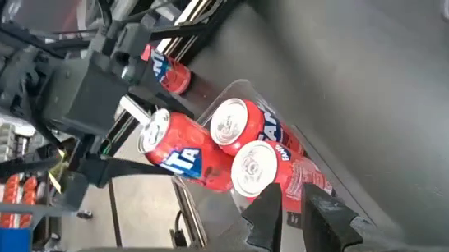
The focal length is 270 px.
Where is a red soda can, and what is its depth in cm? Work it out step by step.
Position in the image: (176, 144)
Edge pixels: (179, 175), (201, 126)
Span in the image = √((201 - 179)² + (175 - 126)²) = 54 px
Real span ≈ 5.9 cm
Distance = focal length · real span / span in the image = 270 · 5.9 / 54 = 29.5 cm
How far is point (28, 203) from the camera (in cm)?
295.0
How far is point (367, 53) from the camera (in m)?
0.36
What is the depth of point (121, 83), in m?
0.24
